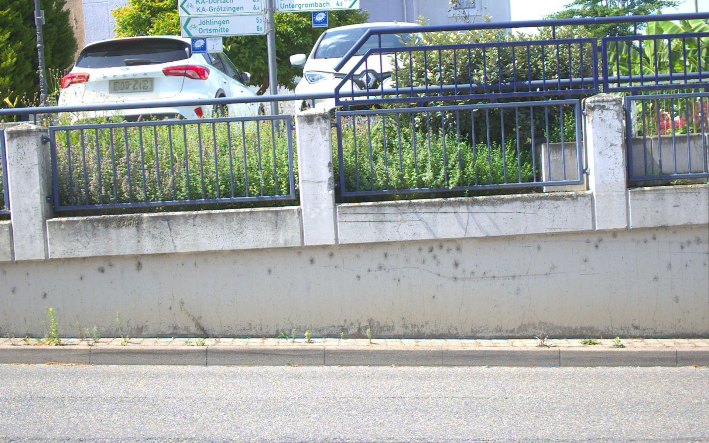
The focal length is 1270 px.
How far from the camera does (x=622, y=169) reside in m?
11.0

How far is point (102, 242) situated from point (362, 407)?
3355 mm

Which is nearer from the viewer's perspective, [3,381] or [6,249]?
[3,381]

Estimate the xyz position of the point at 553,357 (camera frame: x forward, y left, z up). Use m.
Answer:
(10.74, -1.71, -1.19)

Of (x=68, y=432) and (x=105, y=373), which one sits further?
(x=105, y=373)

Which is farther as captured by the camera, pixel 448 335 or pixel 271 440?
pixel 448 335

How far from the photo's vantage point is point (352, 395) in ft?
30.6

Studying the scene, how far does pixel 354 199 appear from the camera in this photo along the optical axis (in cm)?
1124

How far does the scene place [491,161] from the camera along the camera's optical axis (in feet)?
37.2

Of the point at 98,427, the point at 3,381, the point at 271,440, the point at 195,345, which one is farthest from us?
the point at 195,345

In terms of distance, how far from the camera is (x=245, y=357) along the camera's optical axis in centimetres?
1076

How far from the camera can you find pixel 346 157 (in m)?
11.4

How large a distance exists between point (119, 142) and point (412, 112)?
2876 mm

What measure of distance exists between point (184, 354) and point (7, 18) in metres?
17.6

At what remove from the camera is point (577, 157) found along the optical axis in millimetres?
11355

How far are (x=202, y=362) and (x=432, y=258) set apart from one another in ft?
7.23

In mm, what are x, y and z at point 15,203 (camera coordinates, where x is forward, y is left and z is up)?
(11307, 3005, 117)

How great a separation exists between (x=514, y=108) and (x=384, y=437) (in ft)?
13.9

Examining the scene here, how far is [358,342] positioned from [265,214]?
1415 mm

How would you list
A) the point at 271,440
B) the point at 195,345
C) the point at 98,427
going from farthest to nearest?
1. the point at 195,345
2. the point at 98,427
3. the point at 271,440

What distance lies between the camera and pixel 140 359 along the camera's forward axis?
1079cm

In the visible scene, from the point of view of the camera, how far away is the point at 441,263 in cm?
1120

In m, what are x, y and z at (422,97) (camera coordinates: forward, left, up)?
(11.16, -0.62, 1.05)
